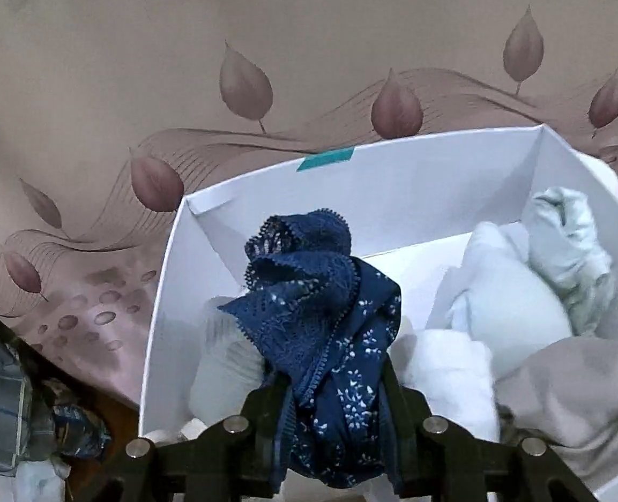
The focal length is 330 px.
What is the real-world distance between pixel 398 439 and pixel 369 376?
26mm

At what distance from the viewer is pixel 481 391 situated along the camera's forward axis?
0.390 feet

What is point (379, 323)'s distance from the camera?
0.10 meters

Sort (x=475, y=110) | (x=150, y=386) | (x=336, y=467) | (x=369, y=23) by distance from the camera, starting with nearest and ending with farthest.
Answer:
(x=336, y=467) → (x=150, y=386) → (x=369, y=23) → (x=475, y=110)

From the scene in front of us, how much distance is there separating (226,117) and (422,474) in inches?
13.94

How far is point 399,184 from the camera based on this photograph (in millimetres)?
244

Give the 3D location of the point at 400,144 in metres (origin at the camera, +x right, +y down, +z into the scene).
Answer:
(0.064, -0.077, 0.221)

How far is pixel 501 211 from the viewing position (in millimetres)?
273

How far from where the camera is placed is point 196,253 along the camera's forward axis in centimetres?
23.6

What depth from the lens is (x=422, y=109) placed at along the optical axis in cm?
32.6

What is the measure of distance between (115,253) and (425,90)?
0.43 metres

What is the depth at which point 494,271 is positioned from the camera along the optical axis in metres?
0.18

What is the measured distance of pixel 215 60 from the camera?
27.5 cm

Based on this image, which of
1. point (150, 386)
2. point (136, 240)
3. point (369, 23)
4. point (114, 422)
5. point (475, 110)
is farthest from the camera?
point (114, 422)

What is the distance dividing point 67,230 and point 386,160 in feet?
1.30

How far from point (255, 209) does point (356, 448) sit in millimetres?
195

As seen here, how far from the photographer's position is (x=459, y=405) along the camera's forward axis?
11.4cm

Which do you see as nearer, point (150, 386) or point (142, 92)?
point (150, 386)

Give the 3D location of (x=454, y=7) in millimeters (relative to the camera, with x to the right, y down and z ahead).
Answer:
(129, -233, 224)

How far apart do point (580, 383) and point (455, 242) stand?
0.671 feet

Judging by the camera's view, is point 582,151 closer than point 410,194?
No

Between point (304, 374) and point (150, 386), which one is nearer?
point (304, 374)

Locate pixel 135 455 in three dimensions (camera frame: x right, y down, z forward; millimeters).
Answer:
(-44, 48, 61)
